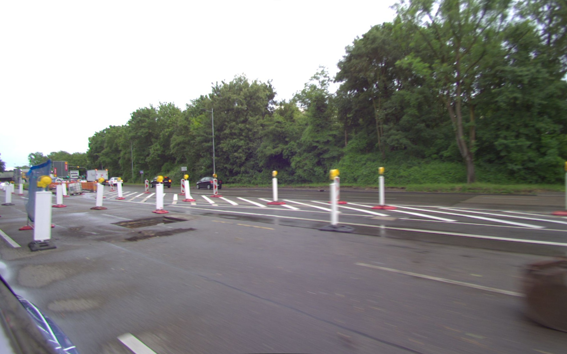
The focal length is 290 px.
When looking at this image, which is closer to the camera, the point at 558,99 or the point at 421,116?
the point at 558,99

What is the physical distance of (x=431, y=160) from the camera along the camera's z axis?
915 inches

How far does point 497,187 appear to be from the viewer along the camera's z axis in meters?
18.3

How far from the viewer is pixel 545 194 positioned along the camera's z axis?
646 inches

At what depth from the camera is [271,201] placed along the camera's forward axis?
634 inches

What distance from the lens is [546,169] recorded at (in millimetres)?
18308

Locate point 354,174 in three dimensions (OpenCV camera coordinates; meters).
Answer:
(6.81, -0.10, 26.74)

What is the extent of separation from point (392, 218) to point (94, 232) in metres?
9.09

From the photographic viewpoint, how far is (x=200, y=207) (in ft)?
49.5

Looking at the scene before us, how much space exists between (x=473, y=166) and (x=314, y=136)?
1445 cm

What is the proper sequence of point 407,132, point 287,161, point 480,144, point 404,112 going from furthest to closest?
point 287,161
point 404,112
point 407,132
point 480,144

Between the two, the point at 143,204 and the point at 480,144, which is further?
the point at 480,144

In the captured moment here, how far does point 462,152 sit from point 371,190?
7103mm

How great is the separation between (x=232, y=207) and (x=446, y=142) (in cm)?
1800

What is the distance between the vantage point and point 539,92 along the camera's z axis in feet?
56.4

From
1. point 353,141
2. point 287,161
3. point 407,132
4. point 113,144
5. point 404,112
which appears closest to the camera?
point 407,132

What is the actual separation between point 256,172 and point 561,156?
26.6m

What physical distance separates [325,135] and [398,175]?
347 inches

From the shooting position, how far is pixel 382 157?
1070 inches

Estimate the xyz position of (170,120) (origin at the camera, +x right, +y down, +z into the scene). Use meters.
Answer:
(-21.03, -10.50, 57.24)

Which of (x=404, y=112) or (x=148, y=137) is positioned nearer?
(x=404, y=112)

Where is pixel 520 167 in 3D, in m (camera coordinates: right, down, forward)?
(15.77, -0.54, 19.28)

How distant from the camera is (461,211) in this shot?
33.0 ft
